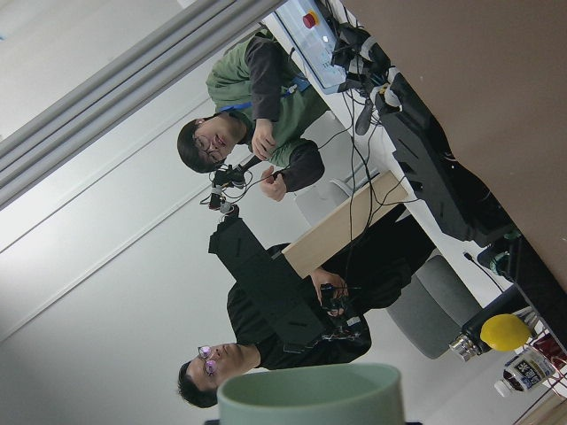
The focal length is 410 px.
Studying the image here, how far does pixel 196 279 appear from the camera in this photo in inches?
97.98

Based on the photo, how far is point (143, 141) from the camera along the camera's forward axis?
2476mm

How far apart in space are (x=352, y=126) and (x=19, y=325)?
7.666ft

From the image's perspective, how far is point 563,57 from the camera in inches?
13.81

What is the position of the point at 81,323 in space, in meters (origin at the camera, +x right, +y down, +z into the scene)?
(-1.204, 0.648, 2.453)

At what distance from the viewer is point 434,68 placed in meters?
0.513

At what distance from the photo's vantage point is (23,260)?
244.0cm

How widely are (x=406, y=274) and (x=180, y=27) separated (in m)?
1.377

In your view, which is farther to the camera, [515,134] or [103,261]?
[103,261]

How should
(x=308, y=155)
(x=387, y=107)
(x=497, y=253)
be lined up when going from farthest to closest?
1. (x=308, y=155)
2. (x=497, y=253)
3. (x=387, y=107)

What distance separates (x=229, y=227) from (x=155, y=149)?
151.2 cm

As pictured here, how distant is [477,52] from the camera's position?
1.423ft

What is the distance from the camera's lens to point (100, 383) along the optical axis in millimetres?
2457

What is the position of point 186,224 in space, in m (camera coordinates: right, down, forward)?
(-0.588, 0.057, 2.488)

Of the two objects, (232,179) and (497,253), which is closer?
(497,253)

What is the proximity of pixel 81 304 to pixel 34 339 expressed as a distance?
1.124 ft

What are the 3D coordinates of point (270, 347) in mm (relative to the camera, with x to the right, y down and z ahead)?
(-52, 517, 1608)

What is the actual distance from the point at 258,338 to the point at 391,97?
1157mm

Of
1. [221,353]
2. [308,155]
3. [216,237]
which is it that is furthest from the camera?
[221,353]

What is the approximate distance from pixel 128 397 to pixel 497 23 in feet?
8.821

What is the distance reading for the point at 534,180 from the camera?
1.608 ft

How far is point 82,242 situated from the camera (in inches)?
96.75
